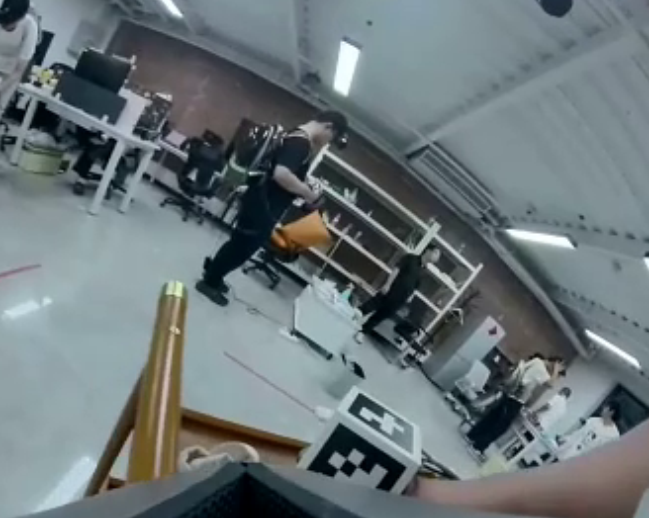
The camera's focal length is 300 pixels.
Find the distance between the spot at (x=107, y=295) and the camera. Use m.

1.350 meters.

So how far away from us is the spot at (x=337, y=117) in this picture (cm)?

215.4 centimeters.

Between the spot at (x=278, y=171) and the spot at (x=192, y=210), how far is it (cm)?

266.2 centimeters.

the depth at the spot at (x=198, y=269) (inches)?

99.4 inches.

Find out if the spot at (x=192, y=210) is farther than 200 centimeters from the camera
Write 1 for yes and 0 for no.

1

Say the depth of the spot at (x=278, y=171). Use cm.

195.4 centimeters.

